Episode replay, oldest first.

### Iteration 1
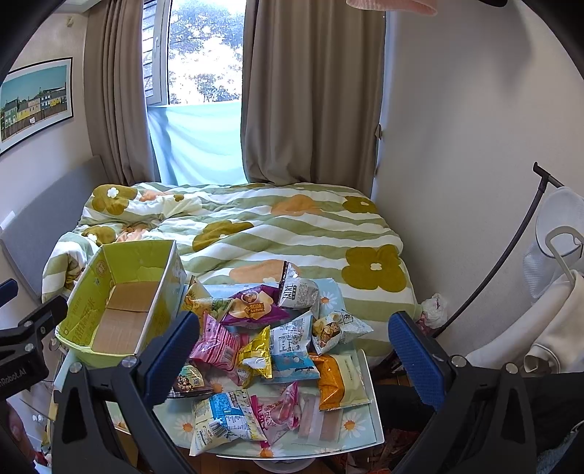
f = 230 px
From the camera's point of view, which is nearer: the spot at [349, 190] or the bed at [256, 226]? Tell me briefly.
The bed at [256, 226], it seems.
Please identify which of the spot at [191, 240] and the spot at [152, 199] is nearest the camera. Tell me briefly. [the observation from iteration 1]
The spot at [191, 240], it seems.

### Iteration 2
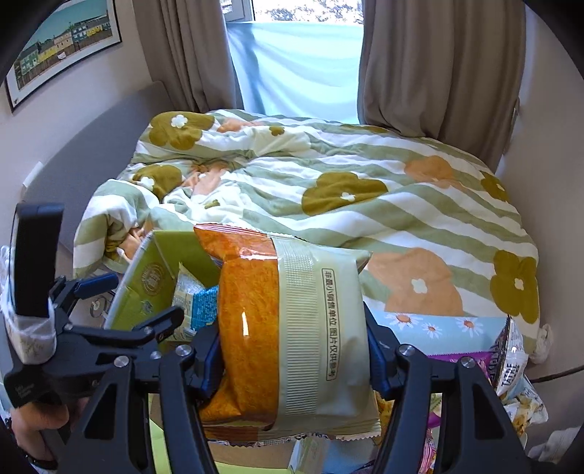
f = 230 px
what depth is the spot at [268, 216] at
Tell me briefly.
69.6 cm.
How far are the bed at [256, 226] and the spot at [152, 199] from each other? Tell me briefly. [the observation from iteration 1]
Somewhere around 72.4 cm.

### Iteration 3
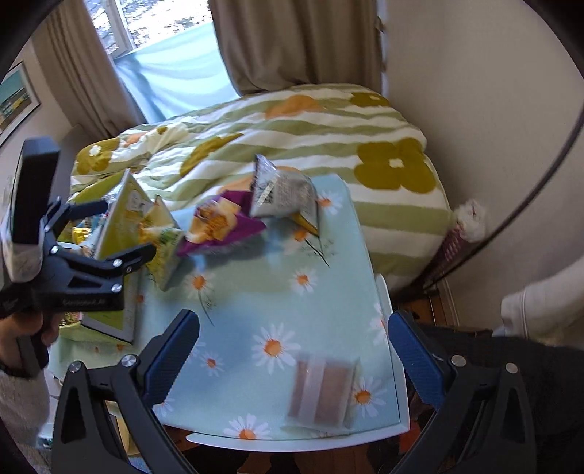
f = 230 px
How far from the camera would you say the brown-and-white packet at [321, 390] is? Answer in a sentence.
I'd say 20.8 cm.

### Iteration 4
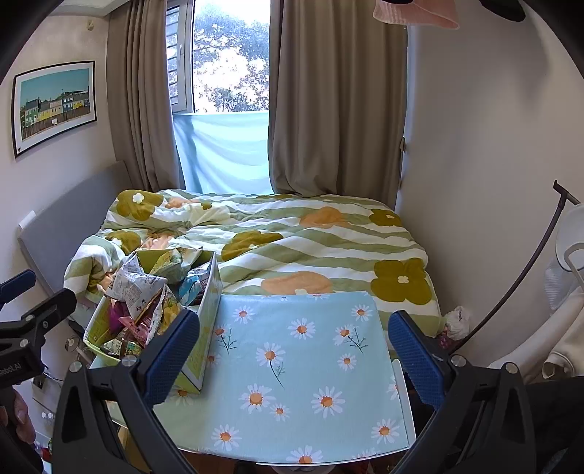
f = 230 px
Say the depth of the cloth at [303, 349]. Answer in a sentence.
Its depth is about 45.1 cm.
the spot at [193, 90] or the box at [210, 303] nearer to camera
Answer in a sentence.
That would be the box at [210, 303].
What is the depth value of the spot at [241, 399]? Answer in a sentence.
Its depth is about 35.2 cm.
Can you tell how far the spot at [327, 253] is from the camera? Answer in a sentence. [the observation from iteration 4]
It's roughly 101.6 cm from the lens.
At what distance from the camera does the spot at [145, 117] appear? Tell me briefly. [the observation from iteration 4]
112.5 cm, roughly.
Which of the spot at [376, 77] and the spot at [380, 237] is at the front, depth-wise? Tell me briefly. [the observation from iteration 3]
Going with the spot at [380, 237].
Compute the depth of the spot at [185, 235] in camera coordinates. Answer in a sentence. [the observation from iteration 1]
I'd estimate 101.7 cm.
